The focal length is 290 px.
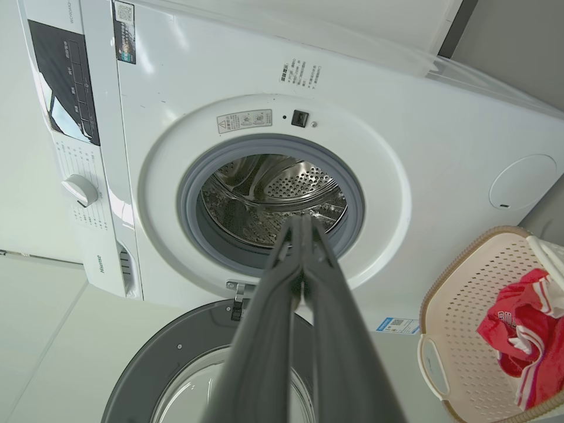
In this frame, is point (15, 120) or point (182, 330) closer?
point (182, 330)

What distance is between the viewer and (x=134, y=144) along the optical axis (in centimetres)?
44.6

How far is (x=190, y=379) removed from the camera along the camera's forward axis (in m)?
0.555

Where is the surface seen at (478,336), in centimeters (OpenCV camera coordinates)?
(38.8, 24.8, 54.8)

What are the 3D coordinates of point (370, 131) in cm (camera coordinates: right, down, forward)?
(13.0, -12.0, 42.2)

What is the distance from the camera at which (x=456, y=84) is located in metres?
0.386

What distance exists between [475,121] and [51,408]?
5.066ft

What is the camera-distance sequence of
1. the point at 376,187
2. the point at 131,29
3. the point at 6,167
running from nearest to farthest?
the point at 131,29, the point at 376,187, the point at 6,167

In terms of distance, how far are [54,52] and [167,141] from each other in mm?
173

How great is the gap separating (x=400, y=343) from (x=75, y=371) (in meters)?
1.246

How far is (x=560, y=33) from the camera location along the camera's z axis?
1.697 feet

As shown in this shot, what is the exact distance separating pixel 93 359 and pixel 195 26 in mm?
1385

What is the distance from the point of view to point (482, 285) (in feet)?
1.754

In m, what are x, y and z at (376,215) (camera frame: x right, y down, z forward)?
(0.175, 0.006, 0.534)

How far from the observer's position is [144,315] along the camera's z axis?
55.76 inches

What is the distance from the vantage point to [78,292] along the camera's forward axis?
147.3cm

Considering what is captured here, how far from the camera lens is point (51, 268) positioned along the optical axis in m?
1.565

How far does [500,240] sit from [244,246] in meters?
0.502

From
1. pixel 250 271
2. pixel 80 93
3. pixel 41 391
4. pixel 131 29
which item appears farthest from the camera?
pixel 41 391

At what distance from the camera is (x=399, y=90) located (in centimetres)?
37.7

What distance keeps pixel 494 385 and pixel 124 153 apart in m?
0.743

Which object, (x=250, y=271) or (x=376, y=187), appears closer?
(x=376, y=187)
